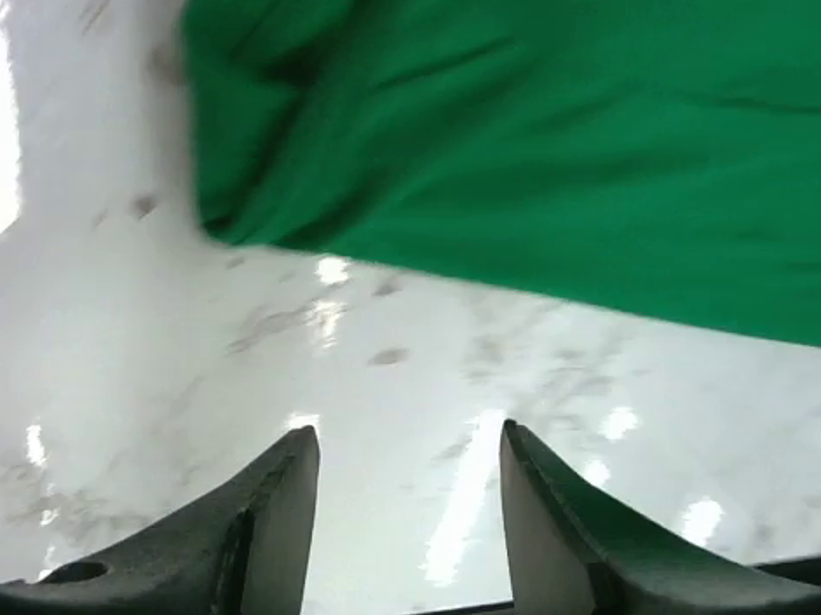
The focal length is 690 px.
how far the cloth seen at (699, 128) from gripper fingers Answer: 13.2 cm
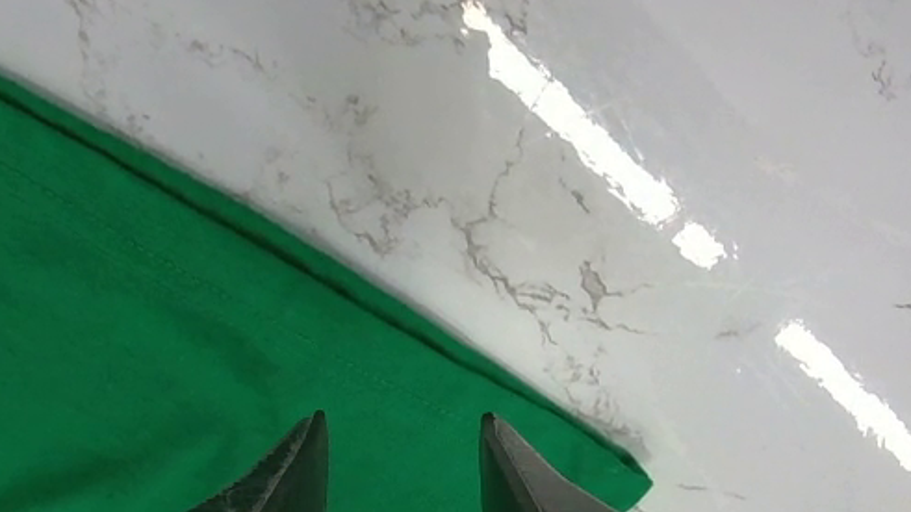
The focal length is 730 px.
how far the cloth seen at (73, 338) from gripper fingers Answer: 8.8 cm
